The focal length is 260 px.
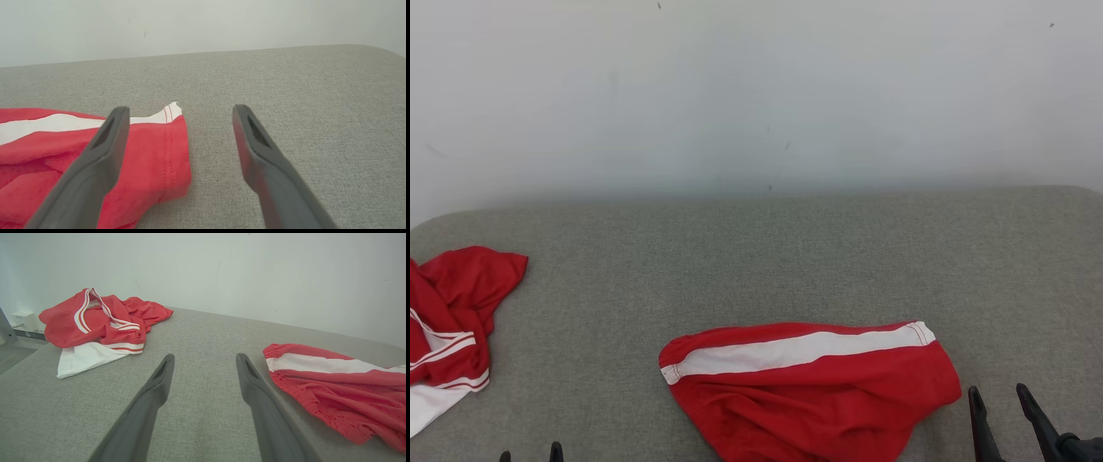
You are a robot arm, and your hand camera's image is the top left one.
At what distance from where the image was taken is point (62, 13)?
0.602m

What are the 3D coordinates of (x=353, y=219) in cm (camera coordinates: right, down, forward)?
(11.2, 7.8, 19.7)

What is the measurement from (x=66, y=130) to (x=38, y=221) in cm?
18.1

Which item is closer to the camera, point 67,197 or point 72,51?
point 67,197

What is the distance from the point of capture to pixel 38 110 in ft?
0.860

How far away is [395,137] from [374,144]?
0.094 ft

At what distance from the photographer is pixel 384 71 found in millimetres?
384

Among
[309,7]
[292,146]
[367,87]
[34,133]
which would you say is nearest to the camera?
[34,133]

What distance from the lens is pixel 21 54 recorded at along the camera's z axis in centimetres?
65.9

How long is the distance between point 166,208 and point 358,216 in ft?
0.484

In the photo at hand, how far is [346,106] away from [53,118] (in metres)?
0.319

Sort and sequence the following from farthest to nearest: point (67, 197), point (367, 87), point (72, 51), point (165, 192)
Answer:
1. point (72, 51)
2. point (367, 87)
3. point (165, 192)
4. point (67, 197)

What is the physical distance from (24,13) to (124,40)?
0.256 meters

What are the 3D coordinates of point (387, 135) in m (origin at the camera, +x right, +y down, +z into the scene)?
(0.185, 0.021, 0.263)

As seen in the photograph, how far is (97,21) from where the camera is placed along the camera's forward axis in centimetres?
61.3

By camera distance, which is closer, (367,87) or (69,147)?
(69,147)

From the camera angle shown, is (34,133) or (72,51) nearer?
(34,133)

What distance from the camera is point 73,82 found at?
387 mm

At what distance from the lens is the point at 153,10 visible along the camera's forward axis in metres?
0.600

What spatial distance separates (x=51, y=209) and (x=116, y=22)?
630 millimetres

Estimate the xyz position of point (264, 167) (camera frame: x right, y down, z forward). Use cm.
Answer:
(1.9, 1.7, 8.3)

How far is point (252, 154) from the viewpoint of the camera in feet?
0.288

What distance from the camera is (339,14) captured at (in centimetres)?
60.2
